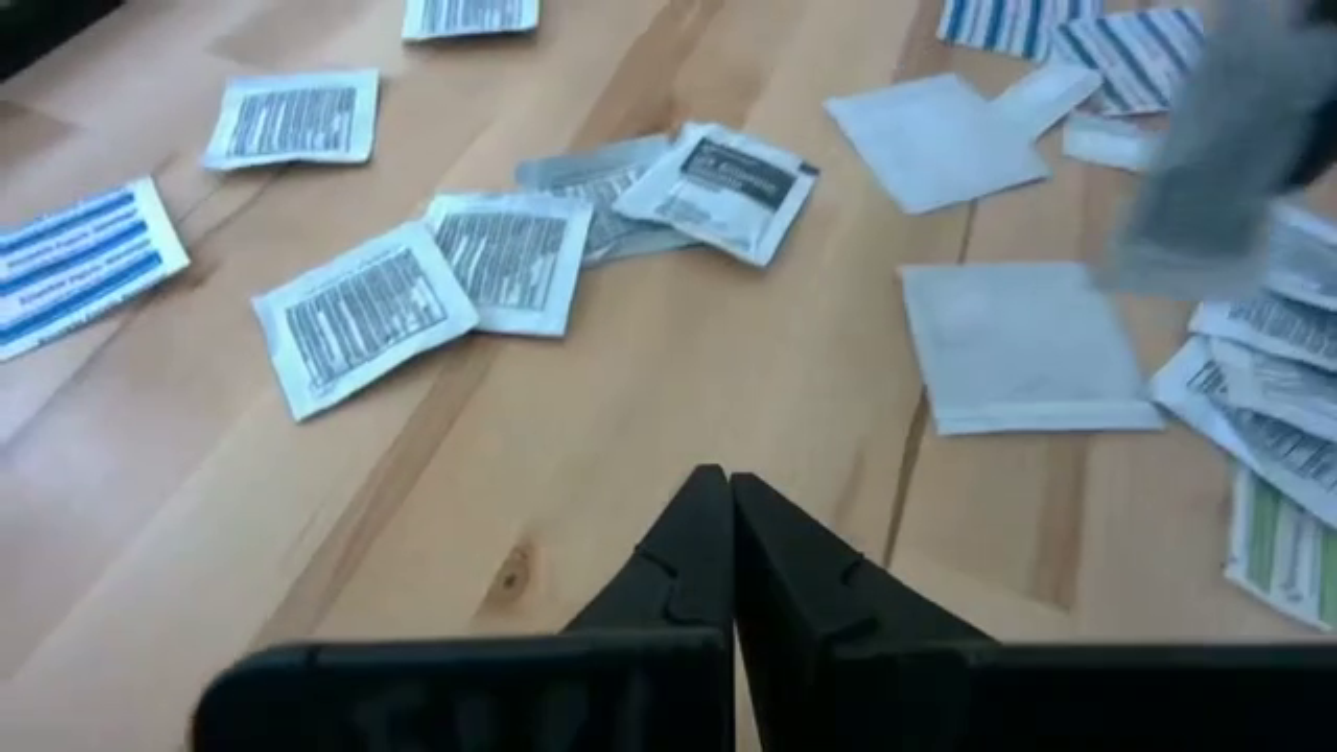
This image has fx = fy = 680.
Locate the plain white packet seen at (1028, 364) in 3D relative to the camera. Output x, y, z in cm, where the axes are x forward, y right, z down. (19.6, 10.3, -0.5)
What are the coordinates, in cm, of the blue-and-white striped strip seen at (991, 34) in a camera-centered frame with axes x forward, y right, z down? (28.1, 13.3, -14.6)
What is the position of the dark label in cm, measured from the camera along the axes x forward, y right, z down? (23.1, 1.8, -7.3)
